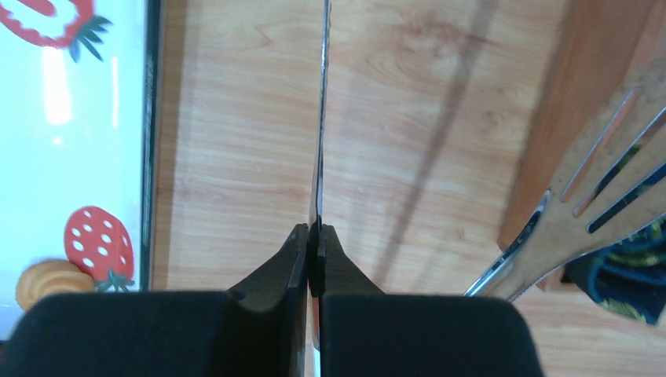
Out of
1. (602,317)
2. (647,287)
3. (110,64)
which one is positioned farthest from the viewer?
(602,317)

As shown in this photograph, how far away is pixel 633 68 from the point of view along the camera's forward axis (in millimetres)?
147

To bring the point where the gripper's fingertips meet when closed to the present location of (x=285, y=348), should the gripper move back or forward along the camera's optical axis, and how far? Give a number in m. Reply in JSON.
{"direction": "back", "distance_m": 0.094}

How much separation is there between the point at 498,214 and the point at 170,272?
0.711 feet

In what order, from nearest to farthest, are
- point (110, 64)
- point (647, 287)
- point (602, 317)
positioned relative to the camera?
point (110, 64) → point (647, 287) → point (602, 317)

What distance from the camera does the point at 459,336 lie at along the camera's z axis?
0.101 ft

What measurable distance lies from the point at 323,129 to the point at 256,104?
0.039m

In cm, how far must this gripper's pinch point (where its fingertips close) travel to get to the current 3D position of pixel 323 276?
6.3

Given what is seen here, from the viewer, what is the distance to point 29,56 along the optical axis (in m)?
0.159

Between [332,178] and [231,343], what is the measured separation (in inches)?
6.58

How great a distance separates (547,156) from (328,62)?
135 millimetres

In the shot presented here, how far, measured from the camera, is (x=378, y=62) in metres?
0.179

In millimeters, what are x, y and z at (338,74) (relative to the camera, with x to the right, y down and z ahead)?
(4, -60, 180)

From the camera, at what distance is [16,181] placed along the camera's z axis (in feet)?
0.596

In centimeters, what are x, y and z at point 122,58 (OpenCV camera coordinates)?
(-10.0, -6.2, 16.2)

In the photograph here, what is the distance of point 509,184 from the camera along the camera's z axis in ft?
0.703

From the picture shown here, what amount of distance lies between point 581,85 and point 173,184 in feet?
0.741

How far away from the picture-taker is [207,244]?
0.692 ft

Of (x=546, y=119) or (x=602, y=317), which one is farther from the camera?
(x=602, y=317)

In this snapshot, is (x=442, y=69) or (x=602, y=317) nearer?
(x=442, y=69)

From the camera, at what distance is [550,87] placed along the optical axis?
0.190 metres

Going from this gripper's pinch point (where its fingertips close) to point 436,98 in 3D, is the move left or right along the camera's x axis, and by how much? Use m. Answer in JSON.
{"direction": "right", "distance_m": 0.066}

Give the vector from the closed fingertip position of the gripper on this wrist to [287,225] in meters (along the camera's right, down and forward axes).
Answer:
(-0.020, 0.005, 0.062)

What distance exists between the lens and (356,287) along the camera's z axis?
80 mm

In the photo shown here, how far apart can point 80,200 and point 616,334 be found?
0.403 meters

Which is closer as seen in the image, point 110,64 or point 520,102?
point 110,64

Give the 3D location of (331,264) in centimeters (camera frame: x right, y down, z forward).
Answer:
(0.0, 2.2, 9.5)
